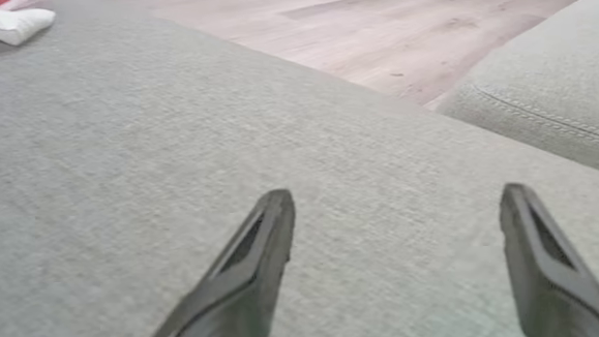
| range the surface at column 263, row 222 to the surface at column 315, row 93 (centimetres) | 17.5 |
| larger camera distance the surface at column 263, row 222 or the surface at column 247, row 80 | surface at column 247, row 80 |
| the surface at column 198, row 136 depth (from camera) (centimetres) | 21.5 |
| the surface at column 237, row 10 range from camera (centimetres) | 177.3 |
| estimated depth of the surface at column 0, row 206 (centimetres) | 17.1 |
| the surface at column 247, row 80 → the surface at column 300, row 115 length (centimetres) | 5.4 |
| the surface at column 300, row 115 depth estimate (centimetres) | 24.3 |
